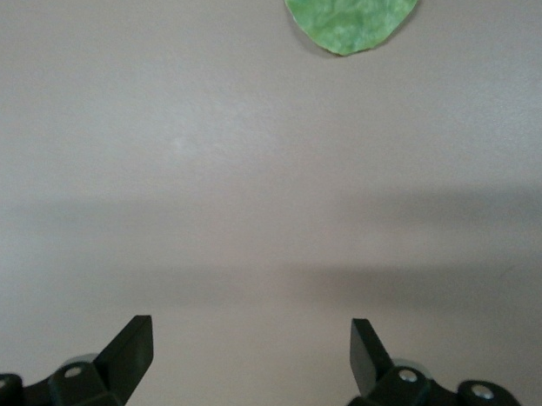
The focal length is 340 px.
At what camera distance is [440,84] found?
276 mm

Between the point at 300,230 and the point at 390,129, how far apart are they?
0.386 feet

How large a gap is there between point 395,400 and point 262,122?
25.2cm

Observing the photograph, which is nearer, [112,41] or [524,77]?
[524,77]

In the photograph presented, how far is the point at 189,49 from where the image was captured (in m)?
0.308

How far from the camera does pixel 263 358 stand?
1.087 feet

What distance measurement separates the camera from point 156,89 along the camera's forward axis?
0.317 meters

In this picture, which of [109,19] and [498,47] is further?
[109,19]

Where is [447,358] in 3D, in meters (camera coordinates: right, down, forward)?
(0.161, 0.142, 0.301)

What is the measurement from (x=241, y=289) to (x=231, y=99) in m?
0.178

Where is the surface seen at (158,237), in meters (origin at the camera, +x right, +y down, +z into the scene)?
(-0.111, 0.035, 0.334)

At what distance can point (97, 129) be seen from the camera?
0.331m

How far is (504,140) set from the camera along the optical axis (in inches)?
10.76

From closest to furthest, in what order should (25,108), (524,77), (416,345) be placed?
1. (524,77)
2. (416,345)
3. (25,108)

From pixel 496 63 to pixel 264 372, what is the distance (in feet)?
1.126

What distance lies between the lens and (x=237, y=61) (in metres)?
0.302

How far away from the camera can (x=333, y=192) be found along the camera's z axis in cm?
30.1

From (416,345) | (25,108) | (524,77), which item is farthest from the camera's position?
(25,108)

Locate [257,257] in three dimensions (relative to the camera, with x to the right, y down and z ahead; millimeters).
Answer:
(-13, 52, 320)

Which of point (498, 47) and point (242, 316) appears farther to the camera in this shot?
point (242, 316)

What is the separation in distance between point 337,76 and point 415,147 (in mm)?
90

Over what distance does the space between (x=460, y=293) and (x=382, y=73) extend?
0.203 metres

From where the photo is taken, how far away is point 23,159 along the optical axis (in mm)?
349
